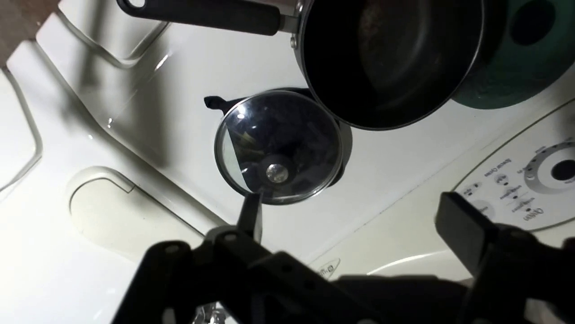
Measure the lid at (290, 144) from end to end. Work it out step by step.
Real size ≈ 18.9 cm
Opposite edges: (216, 160), (339, 134)
Apparent size = √((339 - 216)² + (160 - 134)²) = 126 px
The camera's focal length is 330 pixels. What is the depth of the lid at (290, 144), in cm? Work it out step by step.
Depth = focal length × real size / apparent size = 330 × 18.9 / 126 = 49.5 cm
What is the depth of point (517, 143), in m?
0.512
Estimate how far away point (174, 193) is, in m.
0.519
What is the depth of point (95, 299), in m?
0.616
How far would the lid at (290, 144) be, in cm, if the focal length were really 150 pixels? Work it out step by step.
Depth = focal length × real size / apparent size = 150 × 18.9 / 126 = 22.5 cm
